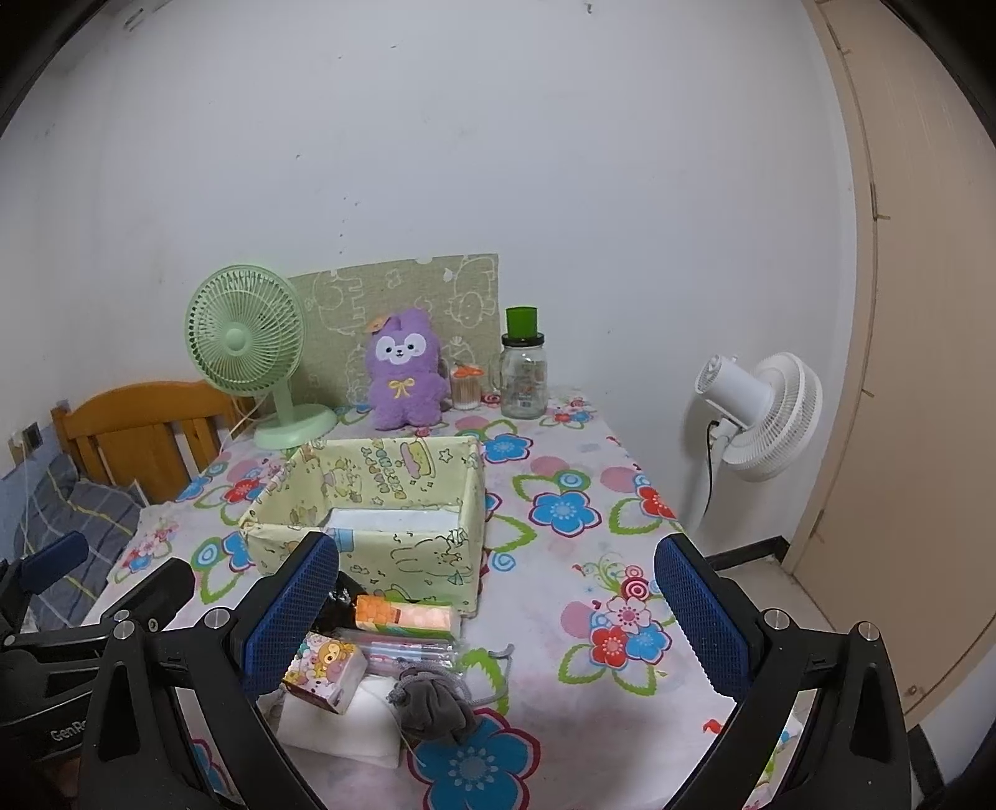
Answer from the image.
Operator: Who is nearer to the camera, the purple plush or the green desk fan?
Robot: The green desk fan
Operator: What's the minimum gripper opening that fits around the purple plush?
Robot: Around 13 centimeters
